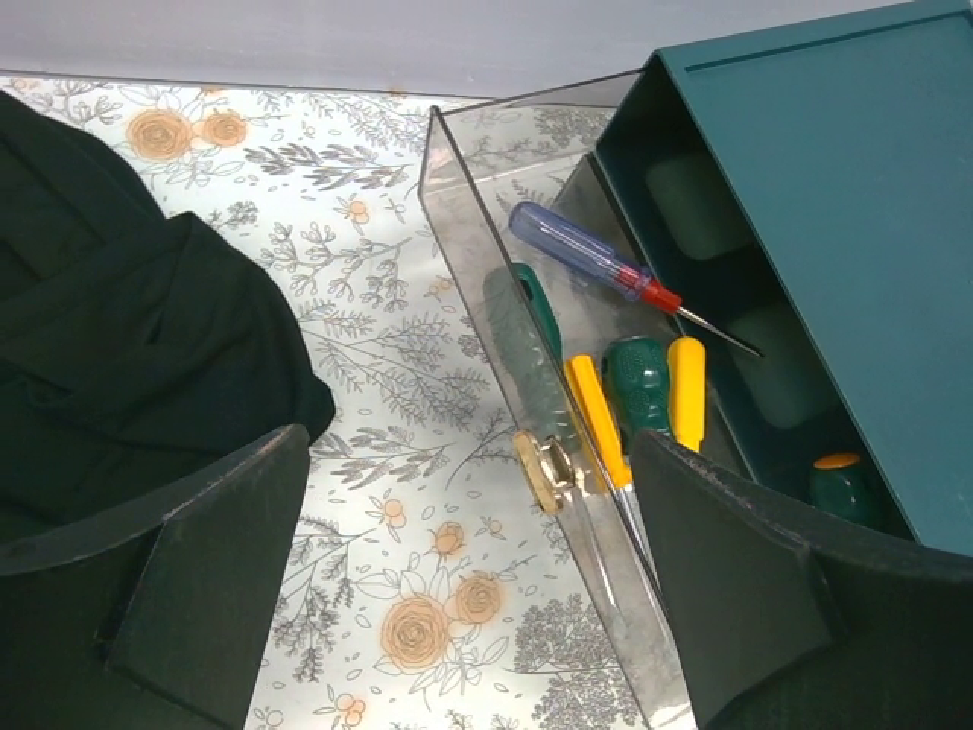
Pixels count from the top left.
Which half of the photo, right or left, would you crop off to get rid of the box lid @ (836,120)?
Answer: right
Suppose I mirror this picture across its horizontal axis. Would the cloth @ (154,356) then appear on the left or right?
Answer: left
